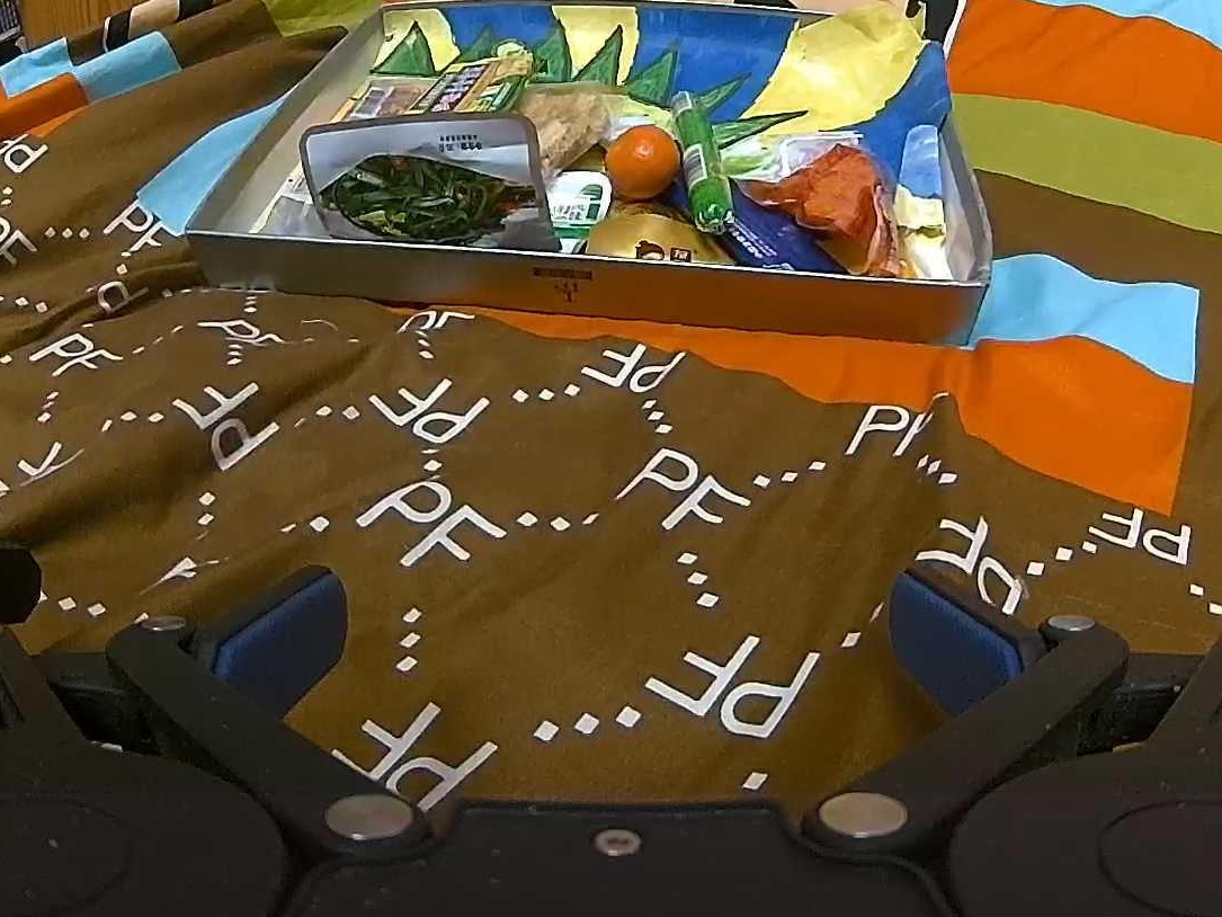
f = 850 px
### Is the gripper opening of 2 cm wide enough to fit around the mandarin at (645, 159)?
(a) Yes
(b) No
(b) No

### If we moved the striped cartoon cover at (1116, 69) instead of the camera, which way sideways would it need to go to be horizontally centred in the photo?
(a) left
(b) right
(a) left

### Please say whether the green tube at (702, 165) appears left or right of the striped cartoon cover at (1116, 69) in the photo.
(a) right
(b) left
(b) left

